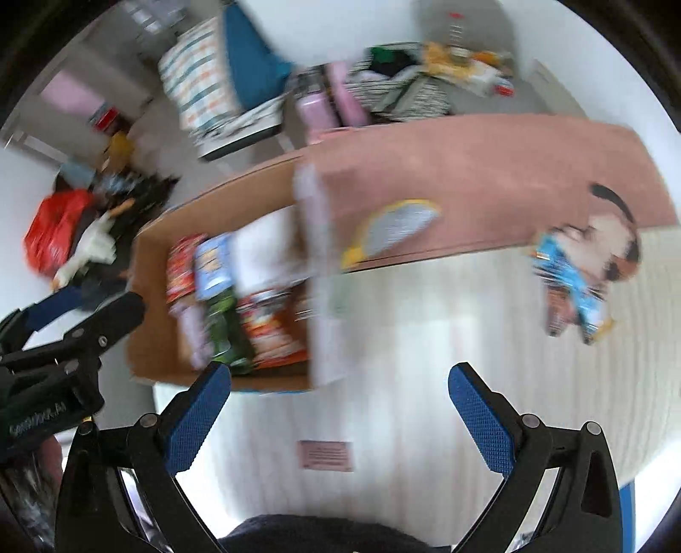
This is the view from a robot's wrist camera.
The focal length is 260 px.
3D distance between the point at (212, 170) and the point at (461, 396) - 74.4 in
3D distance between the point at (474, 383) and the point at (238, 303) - 12.1 in
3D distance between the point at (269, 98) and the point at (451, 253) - 38.2 in
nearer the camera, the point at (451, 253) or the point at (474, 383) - the point at (474, 383)
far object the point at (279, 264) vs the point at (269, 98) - the point at (269, 98)
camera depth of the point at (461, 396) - 3.6 in
